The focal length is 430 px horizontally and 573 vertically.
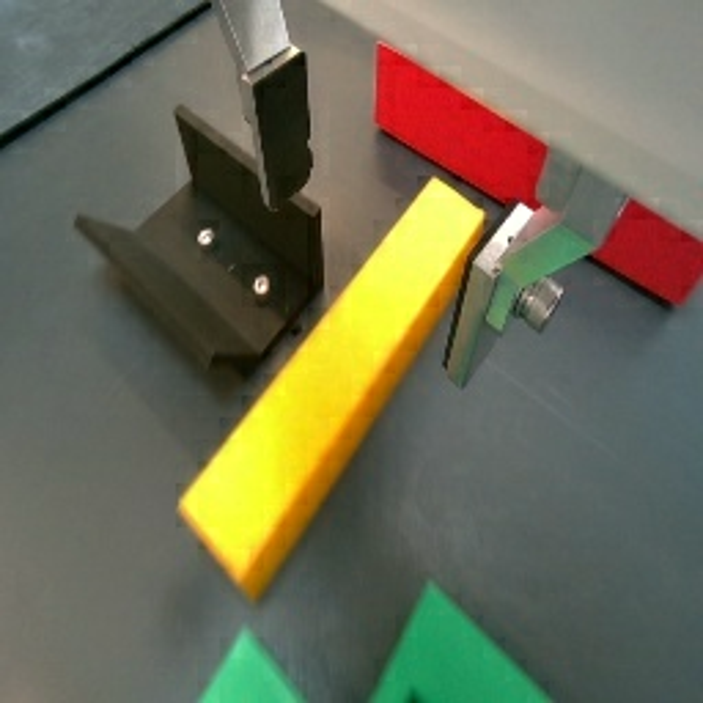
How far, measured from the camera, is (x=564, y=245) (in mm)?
93

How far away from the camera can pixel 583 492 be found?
217 mm

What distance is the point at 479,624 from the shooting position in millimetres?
192

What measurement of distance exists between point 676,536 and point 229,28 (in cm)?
25.9

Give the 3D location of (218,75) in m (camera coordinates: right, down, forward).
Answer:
(-0.111, -0.183, 0.377)

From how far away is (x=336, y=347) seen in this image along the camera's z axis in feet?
0.692

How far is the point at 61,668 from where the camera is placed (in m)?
0.185

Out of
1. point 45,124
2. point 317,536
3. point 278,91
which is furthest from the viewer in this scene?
point 45,124

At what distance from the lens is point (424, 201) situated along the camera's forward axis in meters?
0.253

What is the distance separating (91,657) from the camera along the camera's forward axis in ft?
0.614

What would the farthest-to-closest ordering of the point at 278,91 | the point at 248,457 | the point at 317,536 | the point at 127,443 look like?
1. the point at 127,443
2. the point at 317,536
3. the point at 248,457
4. the point at 278,91

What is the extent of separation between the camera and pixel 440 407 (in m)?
0.238

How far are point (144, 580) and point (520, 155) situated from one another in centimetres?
28.4

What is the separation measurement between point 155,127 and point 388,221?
0.202m

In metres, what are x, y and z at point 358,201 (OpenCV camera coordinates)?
(0.011, -0.080, 0.307)

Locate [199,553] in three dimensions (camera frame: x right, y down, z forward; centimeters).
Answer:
(-7.0, 7.3, 20.6)

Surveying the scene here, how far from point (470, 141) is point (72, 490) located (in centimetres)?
28.9

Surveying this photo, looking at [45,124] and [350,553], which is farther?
[45,124]

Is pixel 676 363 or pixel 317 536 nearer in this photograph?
pixel 317 536

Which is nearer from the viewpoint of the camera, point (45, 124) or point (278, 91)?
point (278, 91)

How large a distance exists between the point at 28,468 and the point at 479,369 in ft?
0.817

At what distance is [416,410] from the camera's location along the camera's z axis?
23.7 centimetres

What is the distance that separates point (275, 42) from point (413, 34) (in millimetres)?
106
